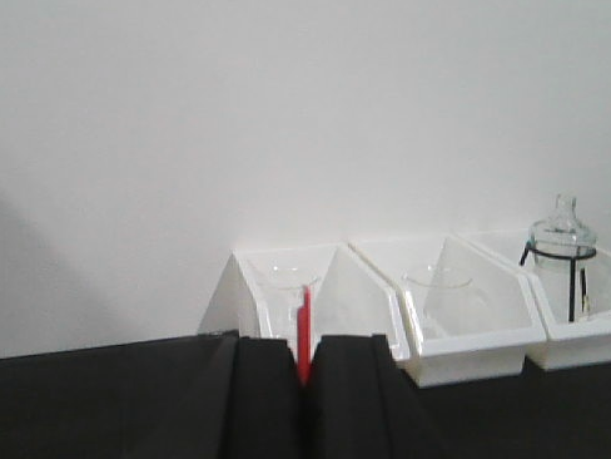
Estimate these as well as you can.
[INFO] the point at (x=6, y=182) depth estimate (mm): 710
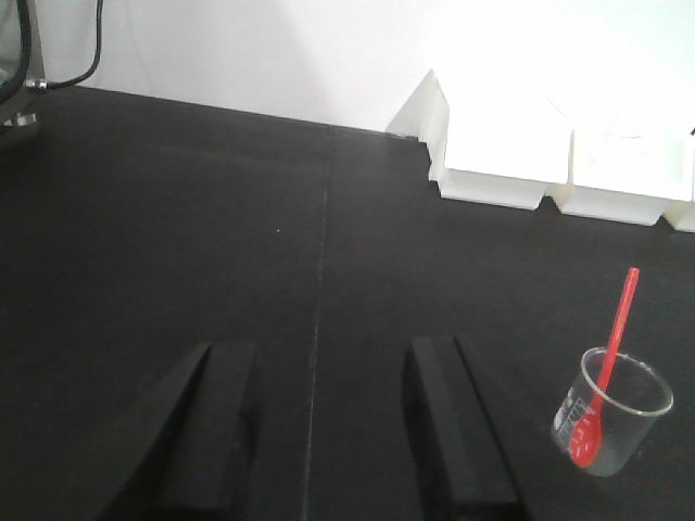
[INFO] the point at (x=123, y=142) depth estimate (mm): 695
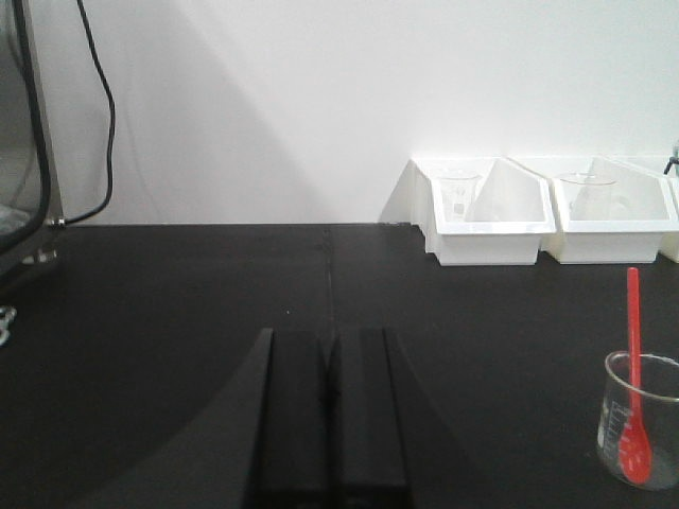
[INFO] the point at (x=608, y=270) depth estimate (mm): 688
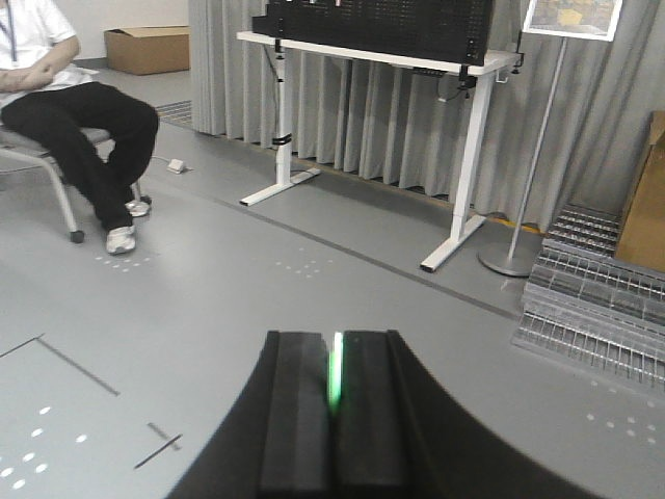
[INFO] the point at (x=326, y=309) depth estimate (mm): 1873
